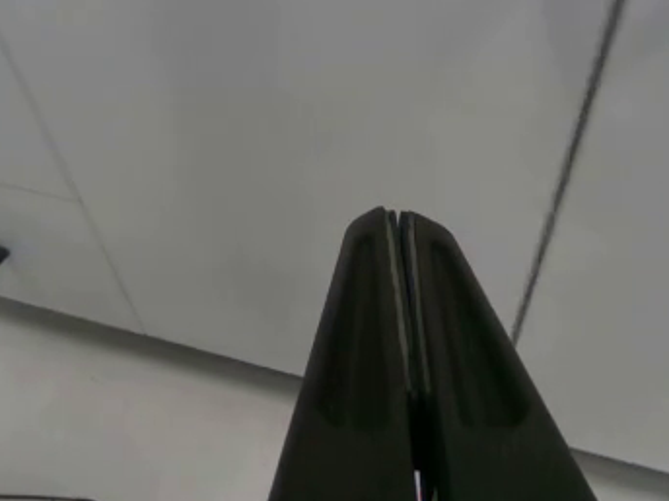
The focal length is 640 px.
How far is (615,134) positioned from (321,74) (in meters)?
0.191

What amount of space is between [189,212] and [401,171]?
0.674 feet

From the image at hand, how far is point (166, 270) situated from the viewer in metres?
0.652

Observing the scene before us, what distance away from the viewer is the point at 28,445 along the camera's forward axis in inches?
30.73

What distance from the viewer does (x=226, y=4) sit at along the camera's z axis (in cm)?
39.5

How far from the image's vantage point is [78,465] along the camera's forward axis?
0.763 meters

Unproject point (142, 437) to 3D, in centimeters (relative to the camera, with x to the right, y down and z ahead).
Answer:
(-23.2, 22.8, 77.9)

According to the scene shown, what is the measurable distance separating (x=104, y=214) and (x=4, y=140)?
10.4cm

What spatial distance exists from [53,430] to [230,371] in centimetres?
22.6

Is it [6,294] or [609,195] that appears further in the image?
[6,294]

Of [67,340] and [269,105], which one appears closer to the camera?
[269,105]

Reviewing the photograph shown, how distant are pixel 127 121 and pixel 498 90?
0.930 ft

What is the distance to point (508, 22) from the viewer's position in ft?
1.168

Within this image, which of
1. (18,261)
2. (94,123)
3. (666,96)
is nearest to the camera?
(666,96)

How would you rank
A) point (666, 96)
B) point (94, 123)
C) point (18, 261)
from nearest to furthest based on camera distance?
point (666, 96) < point (94, 123) < point (18, 261)

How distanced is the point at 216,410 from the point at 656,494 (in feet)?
1.725

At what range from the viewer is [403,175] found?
0.466 meters

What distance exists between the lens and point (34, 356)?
86.1 cm

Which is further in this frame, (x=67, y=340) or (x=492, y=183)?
(x=67, y=340)

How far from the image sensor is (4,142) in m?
0.561

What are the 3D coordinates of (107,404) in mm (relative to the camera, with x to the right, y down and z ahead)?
(-286, 195, 810)

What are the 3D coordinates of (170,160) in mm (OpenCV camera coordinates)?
(-133, -74, 518)

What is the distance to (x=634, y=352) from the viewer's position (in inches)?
22.00
